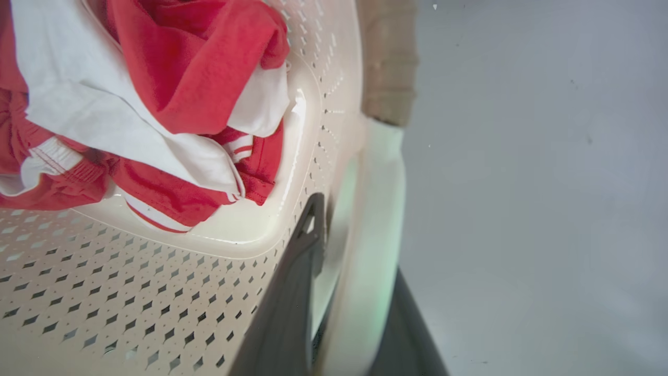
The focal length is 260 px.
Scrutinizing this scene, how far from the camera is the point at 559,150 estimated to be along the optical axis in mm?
402

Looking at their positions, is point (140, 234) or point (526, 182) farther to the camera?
point (526, 182)

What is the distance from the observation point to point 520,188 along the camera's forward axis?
411mm

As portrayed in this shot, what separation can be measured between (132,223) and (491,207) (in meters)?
0.47

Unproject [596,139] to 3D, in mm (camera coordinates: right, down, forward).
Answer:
(426, -75, 398)

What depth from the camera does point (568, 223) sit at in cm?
39.6

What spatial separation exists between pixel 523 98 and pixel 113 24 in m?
0.48

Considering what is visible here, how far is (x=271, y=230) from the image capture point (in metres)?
0.25

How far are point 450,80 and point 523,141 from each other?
0.512 ft

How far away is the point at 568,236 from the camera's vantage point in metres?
0.39

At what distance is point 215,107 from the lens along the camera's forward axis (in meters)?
0.15

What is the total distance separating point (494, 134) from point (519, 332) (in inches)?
12.41

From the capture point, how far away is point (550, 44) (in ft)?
1.16

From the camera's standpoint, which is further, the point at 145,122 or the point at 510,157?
the point at 510,157

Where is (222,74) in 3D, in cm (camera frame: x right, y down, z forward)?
(-6.2, -6.3, 14.6)

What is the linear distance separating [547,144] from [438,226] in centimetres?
21.6

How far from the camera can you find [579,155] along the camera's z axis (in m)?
0.40

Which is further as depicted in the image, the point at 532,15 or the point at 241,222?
the point at 532,15

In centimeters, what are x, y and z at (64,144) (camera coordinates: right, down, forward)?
(-18.4, -2.8, 17.0)

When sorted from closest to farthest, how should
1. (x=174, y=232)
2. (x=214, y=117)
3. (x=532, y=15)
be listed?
(x=214, y=117) < (x=174, y=232) < (x=532, y=15)

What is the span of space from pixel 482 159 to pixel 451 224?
0.374 ft

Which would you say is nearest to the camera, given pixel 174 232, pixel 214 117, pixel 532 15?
pixel 214 117

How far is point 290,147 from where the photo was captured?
22.5cm
